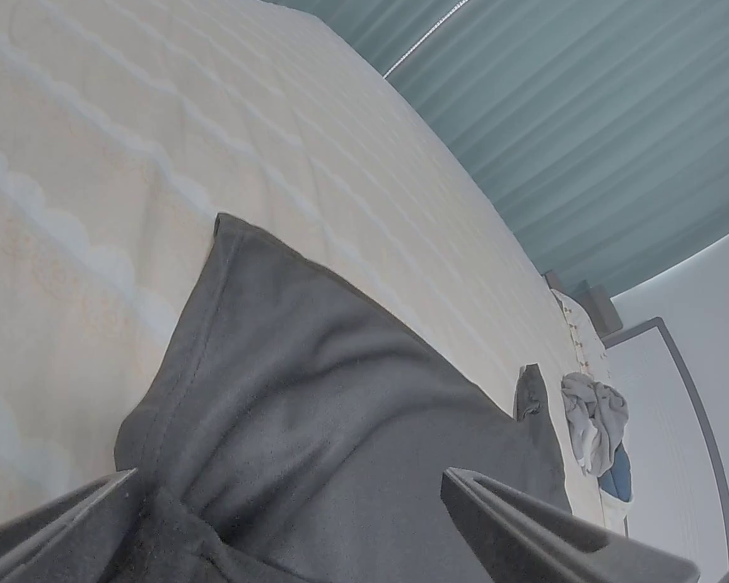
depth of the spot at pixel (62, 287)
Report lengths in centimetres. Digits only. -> 9.3
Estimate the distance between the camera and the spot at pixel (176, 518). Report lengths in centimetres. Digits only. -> 8.1
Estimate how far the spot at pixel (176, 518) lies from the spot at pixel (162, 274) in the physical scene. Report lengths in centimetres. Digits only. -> 10.5
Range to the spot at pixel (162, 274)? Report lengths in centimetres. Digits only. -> 13.3
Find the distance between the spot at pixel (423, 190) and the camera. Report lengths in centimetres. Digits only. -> 54.8
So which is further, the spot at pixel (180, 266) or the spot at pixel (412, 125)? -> spot at pixel (412, 125)
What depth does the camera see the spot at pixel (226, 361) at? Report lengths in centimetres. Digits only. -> 13.0
